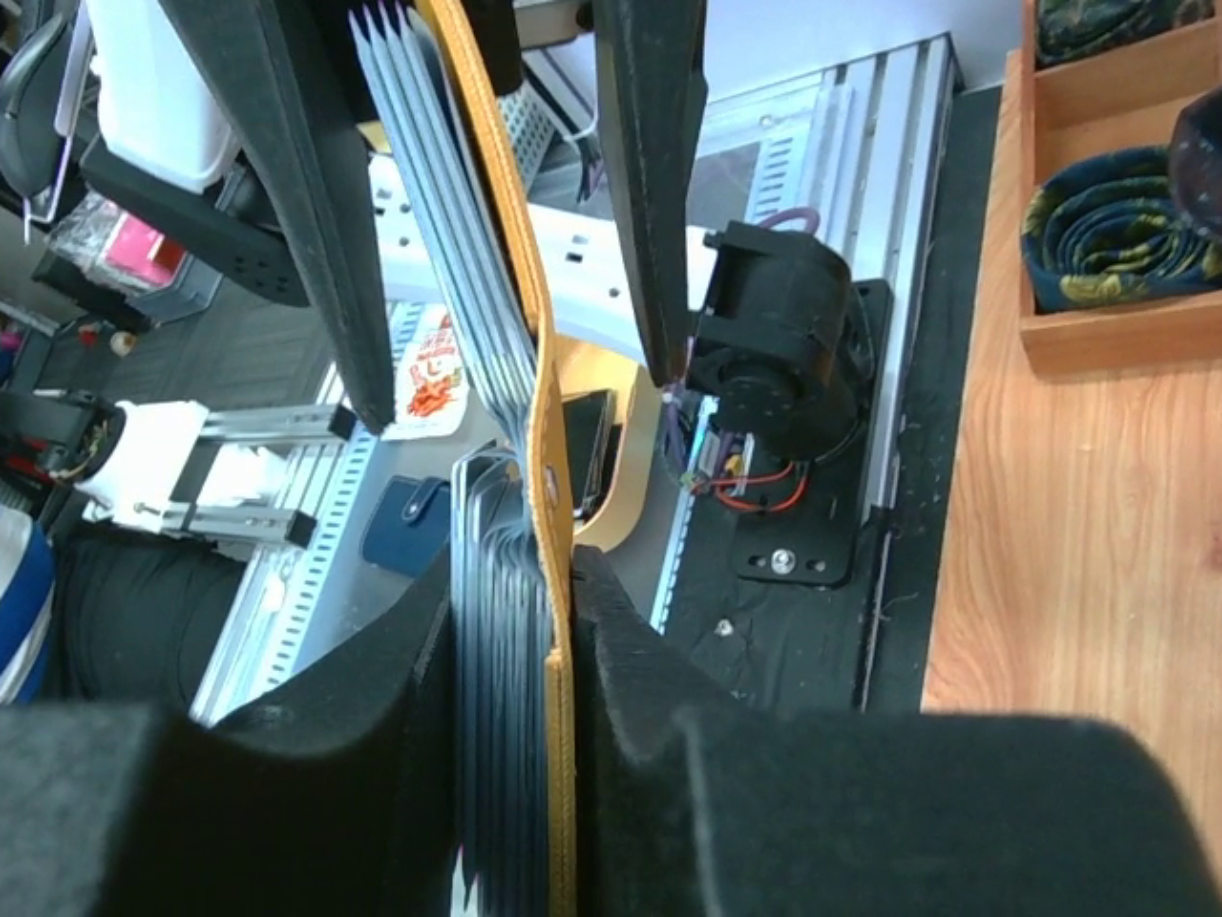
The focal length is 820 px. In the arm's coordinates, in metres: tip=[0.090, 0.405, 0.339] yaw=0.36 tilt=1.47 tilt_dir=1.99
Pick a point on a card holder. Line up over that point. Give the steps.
Card holder: at (537, 411)
Spot straight below the gripper: (917, 824)
Error right in the picture ≈ 0.028 m, ignoring height (the point only appears left of the landing spot because of the viewpoint)
Error up in the picture ≈ -0.001 m
Picture right, in the arm's axes = (cos(yaw), sin(yaw)) = (cos(0.36), sin(0.36)) = (0.936, 0.352)
Picture up, in the arm's axes = (-sin(yaw), cos(yaw)) = (-0.352, 0.936)
Move = error right * picture right + error up * picture up = 0.028 * (0.936, 0.352) + (-0.001) * (-0.352, 0.936) = (0.027, 0.009) m
New position = tip + move = (0.090, 0.405) + (0.027, 0.009) = (0.117, 0.414) m
Length of the move = sqrt(0.027^2 + 0.009^2) = 0.028 m
Lined up before the move (within 0.02 m)? 0.028 >= 0.02, so no
